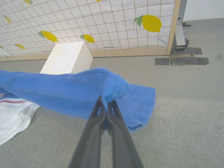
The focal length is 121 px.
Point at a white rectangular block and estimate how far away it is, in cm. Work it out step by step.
Location: (67, 57)
Edges: (46, 60), (91, 55)
Size in the image = √((91 − 46)² + (60 − 55)²) = 45 px
Real size ≈ 28.3 cm
Depth = focal length × real size ÷ size in the image = 121 × 28.3 ÷ 45 = 76.1 cm
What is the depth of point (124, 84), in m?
0.11
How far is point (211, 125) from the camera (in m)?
0.18
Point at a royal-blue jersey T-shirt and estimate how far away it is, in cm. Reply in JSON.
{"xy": [55, 88], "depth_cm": 15.8}
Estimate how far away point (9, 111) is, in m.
0.28
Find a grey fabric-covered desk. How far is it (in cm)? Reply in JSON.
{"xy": [190, 137], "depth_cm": 17.2}
